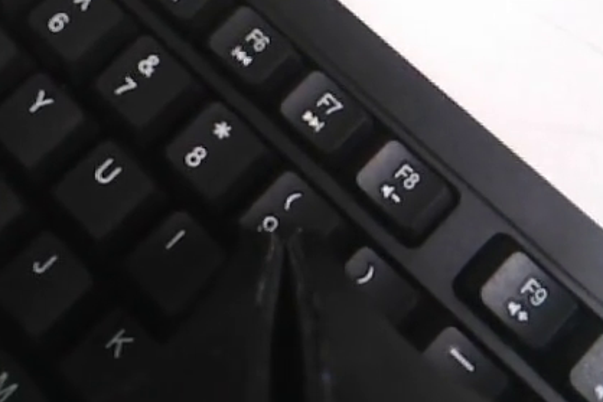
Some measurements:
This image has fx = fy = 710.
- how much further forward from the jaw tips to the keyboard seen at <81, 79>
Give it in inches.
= 1.2
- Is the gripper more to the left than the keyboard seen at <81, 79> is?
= no
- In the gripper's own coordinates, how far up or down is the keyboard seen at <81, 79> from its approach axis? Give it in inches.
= 1.3 up
